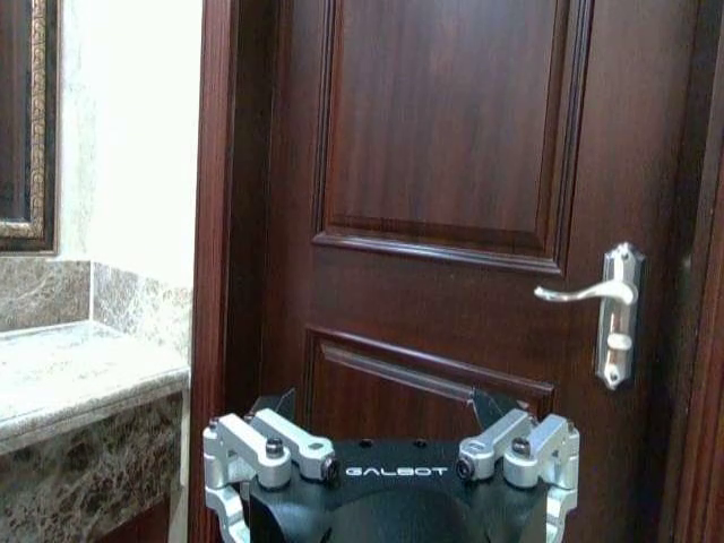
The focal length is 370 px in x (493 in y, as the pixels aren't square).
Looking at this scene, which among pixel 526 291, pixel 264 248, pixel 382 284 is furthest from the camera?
pixel 264 248

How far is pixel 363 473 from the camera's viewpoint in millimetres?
129

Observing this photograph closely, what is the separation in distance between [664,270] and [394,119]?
0.418 metres

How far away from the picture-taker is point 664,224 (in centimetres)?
46.2

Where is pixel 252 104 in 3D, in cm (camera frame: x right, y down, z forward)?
(-21.8, -24.5, 70.6)

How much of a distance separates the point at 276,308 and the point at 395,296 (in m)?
0.265

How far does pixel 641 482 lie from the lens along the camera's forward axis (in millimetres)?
460

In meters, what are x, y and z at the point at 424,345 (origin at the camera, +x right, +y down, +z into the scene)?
(0.097, 0.088, 0.621)

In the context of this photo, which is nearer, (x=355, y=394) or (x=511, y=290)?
(x=511, y=290)

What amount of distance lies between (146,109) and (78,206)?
25.1 cm

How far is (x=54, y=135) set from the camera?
2.578 feet

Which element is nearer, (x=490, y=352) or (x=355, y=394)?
(x=490, y=352)

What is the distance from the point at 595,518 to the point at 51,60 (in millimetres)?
1165

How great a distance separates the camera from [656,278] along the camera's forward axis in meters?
0.462

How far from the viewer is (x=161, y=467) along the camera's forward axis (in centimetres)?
71.8

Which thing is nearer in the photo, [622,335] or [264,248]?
[622,335]

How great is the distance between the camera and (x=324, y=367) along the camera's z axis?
28.13 inches

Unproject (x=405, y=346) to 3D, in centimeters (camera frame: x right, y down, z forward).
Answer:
(6.7, 9.2, 63.7)

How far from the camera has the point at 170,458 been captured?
2.406ft

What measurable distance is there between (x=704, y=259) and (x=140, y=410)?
822mm

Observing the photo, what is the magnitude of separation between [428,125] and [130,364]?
0.628 m

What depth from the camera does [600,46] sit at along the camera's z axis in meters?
0.496

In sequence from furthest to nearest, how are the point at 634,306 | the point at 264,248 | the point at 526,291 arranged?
the point at 264,248, the point at 526,291, the point at 634,306
